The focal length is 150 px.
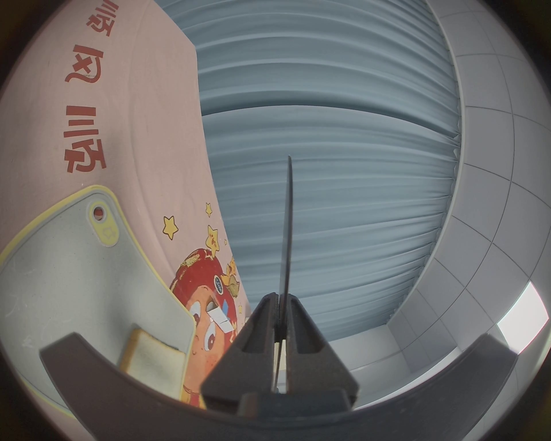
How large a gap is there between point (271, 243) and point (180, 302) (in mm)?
927

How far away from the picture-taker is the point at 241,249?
110.2cm

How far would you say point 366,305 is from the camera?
5.471 ft

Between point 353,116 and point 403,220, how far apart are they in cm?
103.5

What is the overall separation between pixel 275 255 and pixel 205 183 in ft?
2.997

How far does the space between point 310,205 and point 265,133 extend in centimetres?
53.8

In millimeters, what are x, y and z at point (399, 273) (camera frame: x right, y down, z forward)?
(1530, 662, 1450)

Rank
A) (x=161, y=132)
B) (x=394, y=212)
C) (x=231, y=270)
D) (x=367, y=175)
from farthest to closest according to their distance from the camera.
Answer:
(x=394, y=212) → (x=367, y=175) → (x=231, y=270) → (x=161, y=132)

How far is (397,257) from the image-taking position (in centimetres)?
131.5

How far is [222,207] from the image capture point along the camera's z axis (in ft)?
3.156

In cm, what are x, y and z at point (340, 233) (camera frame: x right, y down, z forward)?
(51.6, 10.3, 111.2)

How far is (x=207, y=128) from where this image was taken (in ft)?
2.271

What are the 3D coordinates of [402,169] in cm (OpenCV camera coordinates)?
(100.0, -39.8, 91.8)

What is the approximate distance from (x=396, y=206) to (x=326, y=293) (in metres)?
1.086

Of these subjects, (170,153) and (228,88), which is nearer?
(170,153)

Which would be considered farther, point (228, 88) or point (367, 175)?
point (367, 175)

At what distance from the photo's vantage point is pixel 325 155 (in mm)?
865

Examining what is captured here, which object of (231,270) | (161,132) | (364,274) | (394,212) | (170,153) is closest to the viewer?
(161,132)

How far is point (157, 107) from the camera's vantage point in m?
0.157

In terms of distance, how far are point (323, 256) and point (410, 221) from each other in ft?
3.075

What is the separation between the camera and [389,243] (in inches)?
47.63

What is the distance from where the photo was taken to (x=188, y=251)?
250mm
